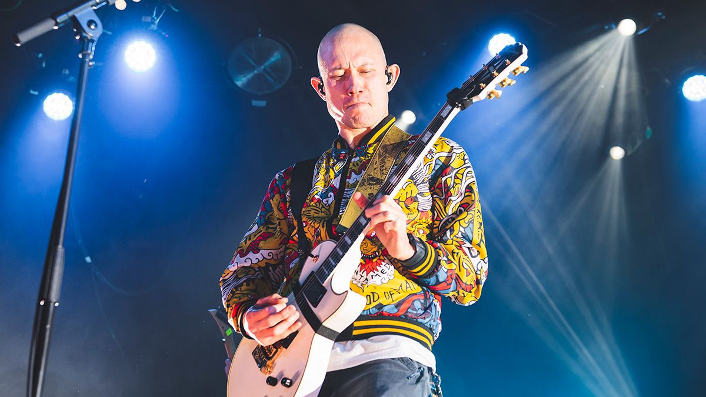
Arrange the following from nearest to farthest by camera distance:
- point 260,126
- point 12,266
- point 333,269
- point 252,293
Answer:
1. point 333,269
2. point 252,293
3. point 12,266
4. point 260,126

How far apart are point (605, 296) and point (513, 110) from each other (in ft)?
5.13

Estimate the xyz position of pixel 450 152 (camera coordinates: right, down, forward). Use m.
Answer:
(0.36, -0.17, 2.07)

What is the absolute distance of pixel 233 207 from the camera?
421 centimetres

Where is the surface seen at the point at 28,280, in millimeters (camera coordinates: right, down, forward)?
(-2150, 542, 3740)

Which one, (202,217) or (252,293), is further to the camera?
(202,217)

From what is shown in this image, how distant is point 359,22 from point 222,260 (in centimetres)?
222

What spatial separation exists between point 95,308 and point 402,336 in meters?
2.84

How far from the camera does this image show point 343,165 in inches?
87.7

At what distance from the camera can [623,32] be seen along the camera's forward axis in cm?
436

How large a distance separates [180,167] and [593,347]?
3297mm

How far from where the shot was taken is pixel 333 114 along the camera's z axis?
2416mm

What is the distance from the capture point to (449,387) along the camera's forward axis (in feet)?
13.0

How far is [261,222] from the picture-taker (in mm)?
2354

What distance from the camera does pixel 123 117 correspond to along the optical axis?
4156 mm

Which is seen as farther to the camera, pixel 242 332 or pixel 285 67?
pixel 285 67

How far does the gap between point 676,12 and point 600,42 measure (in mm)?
551

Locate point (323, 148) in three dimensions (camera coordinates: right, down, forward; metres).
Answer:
(-0.23, -0.39, 4.38)

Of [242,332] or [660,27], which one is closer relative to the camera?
[242,332]

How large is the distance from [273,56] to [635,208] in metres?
3.00

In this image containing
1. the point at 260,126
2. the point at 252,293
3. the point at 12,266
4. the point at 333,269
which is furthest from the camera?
the point at 260,126

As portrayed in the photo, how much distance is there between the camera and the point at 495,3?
450cm

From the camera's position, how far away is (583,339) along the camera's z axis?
4.11m
